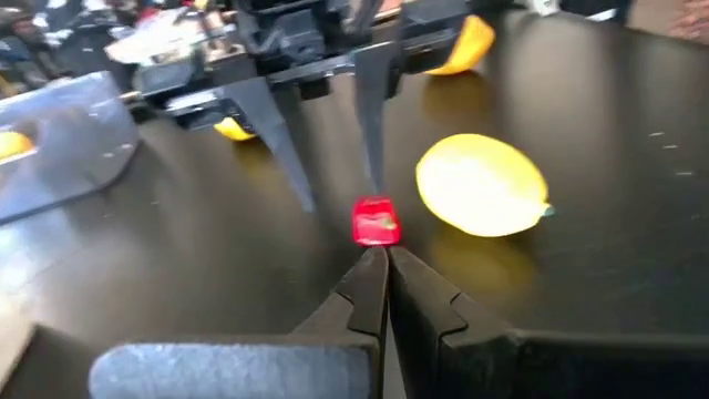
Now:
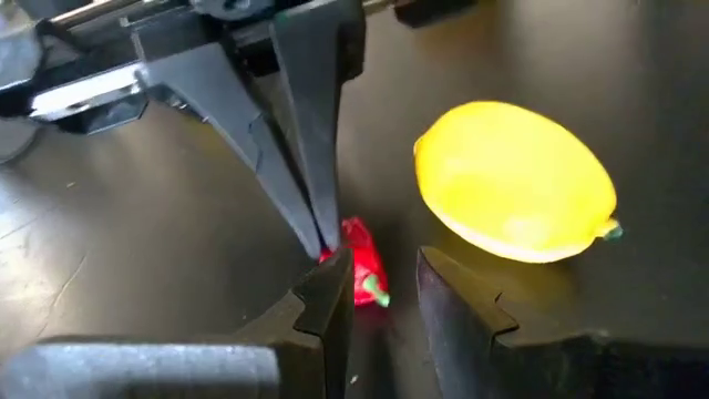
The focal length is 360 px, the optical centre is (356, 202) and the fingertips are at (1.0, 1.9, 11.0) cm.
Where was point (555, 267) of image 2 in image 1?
[516, 246]
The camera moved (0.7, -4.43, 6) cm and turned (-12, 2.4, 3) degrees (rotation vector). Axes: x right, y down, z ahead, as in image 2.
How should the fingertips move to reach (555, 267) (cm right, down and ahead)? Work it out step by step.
In image 1: (516, 246)
Lens distortion: small
With the camera's turn undone = (516, 246) rotated by (12, -2.4, -3) degrees = (498, 162)
Shift in y = 162 - 267 = -105 px
Pixels from centre = 162 - 202 = -40 px
Depth = (focal length · move down - pixels from centre · move ahead) / shift = (360 · (-4.43) - (-40) · 6) / (-105) = (-1594.8 - (-240)) / (-105) = -1354.8 / (-105) = 12.9 cm
Right of the camera = (x - centre x) · depth / focal length = (555 - 356) · 12.9 / 360 = 7.1 cm
Down from the camera = (y - centre y) · depth / focal length = (267 - 202) · 12.9 / 360 = 2.3 cm
Offset = (right, down, depth) - fingertips = (7.1, 2.3, 12.9) - (1.0, 1.9, 11.0) = (6.1, 0.4, 1.9) cm
Would closing now pinch that exact spot? no
